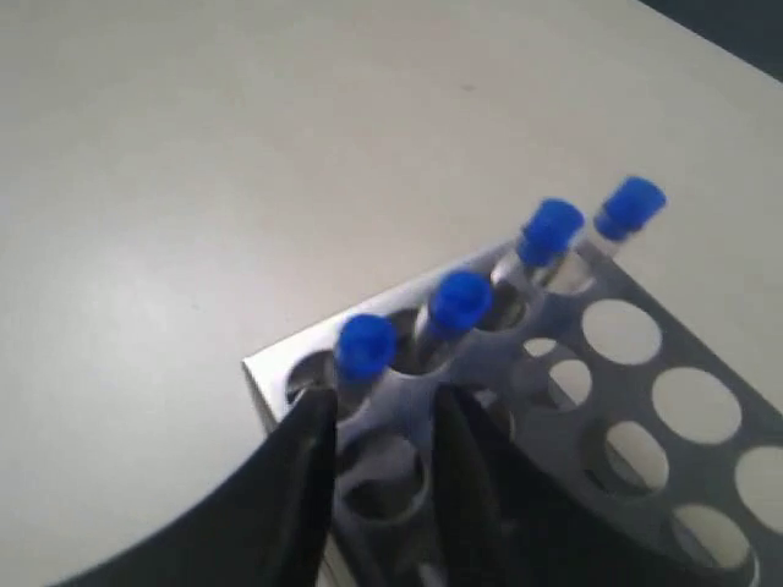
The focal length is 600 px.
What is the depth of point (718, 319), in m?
0.280
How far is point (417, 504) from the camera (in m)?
0.136
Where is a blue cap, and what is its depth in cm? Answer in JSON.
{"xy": [638, 201], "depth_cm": 15.6}
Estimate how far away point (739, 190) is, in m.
0.339
